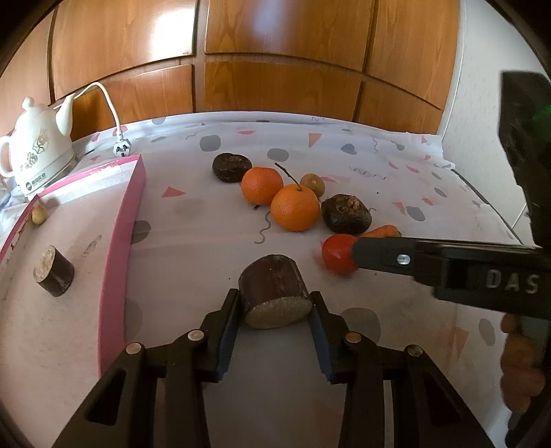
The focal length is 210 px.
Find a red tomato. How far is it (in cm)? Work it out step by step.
Position in the image: (337, 246)
Endpoints: (338, 234), (340, 274)
Span in the image = √((340 - 338)² + (274 - 234)²) = 40 px
Actual span ≈ 2.8 cm
Depth = focal length · actual span / span in the image = 210 · 2.8 / 40 = 14.7 cm
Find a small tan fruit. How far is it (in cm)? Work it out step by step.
Position in the image: (312, 181)
Endpoints: (304, 175), (324, 192)
Span in the image = √((324 - 304)² + (192 - 175)²) = 26 px
Actual span ≈ 2.6 cm
Depth = focal length · actual span / span in the image = 210 · 2.6 / 26 = 21.0 cm
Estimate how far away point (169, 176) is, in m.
0.221
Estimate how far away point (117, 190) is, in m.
0.187
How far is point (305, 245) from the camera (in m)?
0.164
